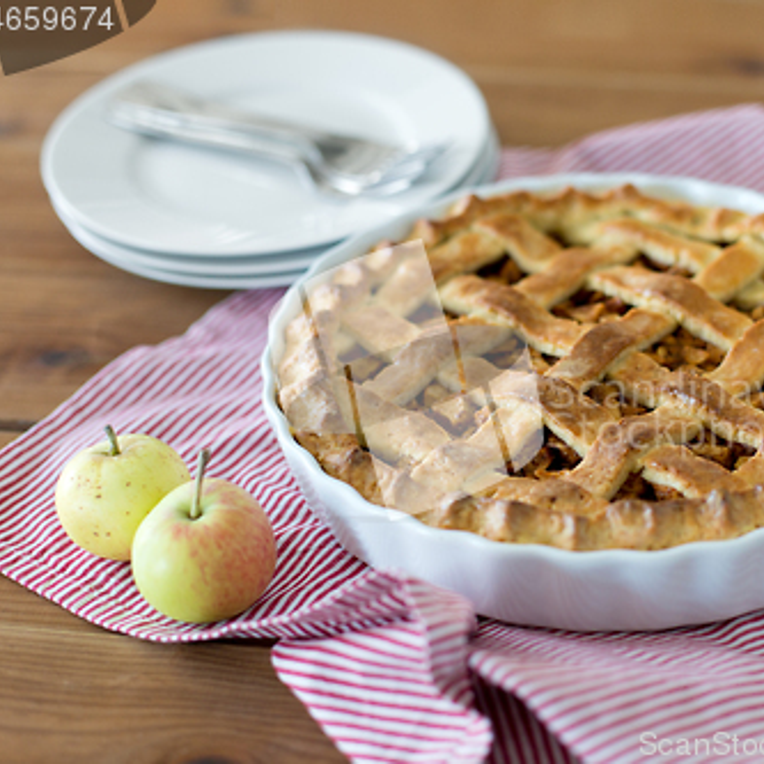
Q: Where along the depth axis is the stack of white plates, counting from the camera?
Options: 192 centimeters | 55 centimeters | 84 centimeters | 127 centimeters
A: 84 centimeters
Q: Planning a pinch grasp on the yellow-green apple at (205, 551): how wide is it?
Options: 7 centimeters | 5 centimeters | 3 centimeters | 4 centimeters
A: 5 centimeters
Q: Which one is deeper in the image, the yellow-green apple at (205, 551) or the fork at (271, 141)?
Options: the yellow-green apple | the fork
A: the fork
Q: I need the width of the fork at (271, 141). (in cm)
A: 2 centimeters.
